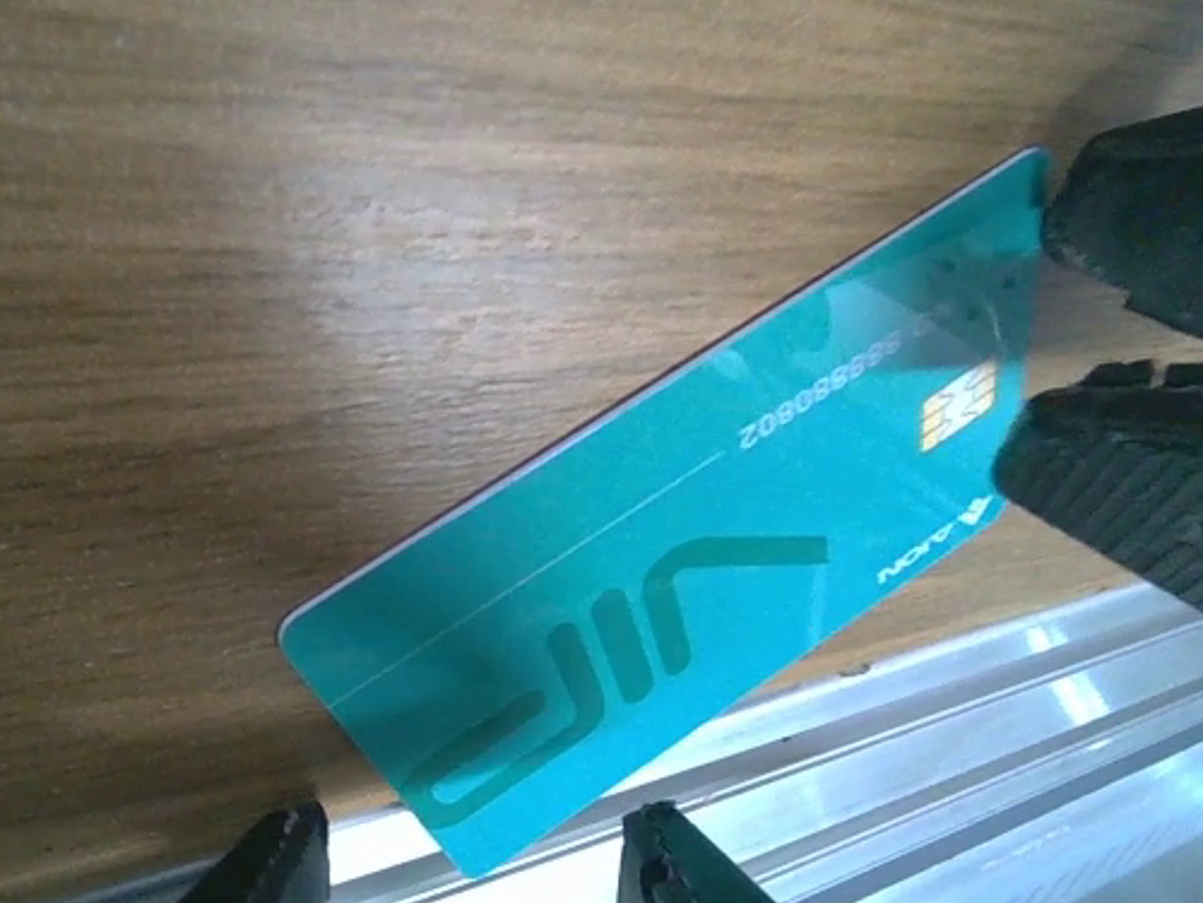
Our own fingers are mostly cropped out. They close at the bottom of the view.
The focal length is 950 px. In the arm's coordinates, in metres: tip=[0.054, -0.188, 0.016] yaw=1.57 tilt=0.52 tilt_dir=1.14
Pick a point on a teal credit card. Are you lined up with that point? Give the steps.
Teal credit card: at (540, 641)
Where the gripper would land: (428, 793)
Offset right in the picture ≈ 0.013 m
Offset up in the picture ≈ 0.017 m
Picture right, in the arm's axes = (cos(yaw), sin(yaw)) = (cos(1.57), sin(1.57)) = (0.001, 1.000)
Picture up, in the arm's axes = (-sin(yaw), cos(yaw)) = (-1.000, 0.001)
Move = offset right × picture right + offset up × picture up = 0.013 × (0.001, 1.000) + 0.017 × (-1.000, 0.001) = (-0.017, 0.013) m
Target = tip + move = (0.054, -0.188) + (-0.017, 0.013) = (0.037, -0.175) m
Distance to move = √((-0.017)² + 0.013²) = 0.021 m
Lined up (within 0.02 m)? 0.021 ≥ 0.02, so no
